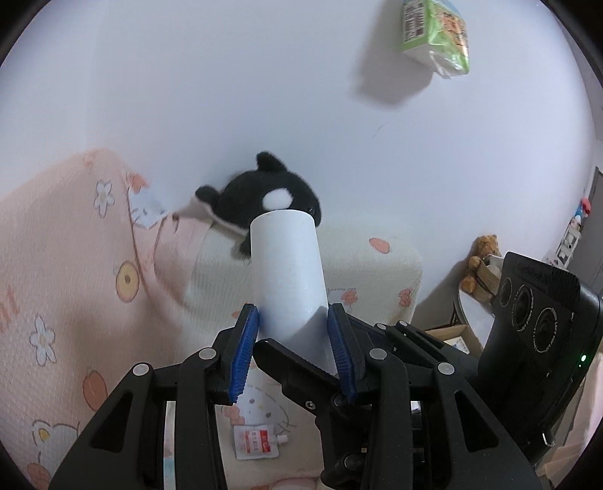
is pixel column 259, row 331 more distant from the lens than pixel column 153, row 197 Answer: No.
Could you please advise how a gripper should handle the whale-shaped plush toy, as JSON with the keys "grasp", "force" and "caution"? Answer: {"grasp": "around the middle of the body", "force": "gentle but firm enough to compress the soft filling slightly", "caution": "avoid pulling on the fins or tail"}
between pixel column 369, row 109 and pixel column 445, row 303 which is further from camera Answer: pixel column 445, row 303
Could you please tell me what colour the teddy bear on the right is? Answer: The teddy bear is brown.
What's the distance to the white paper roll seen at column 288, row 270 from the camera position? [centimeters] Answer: 12.6
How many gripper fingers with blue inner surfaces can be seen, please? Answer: There are two gripper fingers with blue inner surfaces.
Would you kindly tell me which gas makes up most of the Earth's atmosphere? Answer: Nitrogen gas
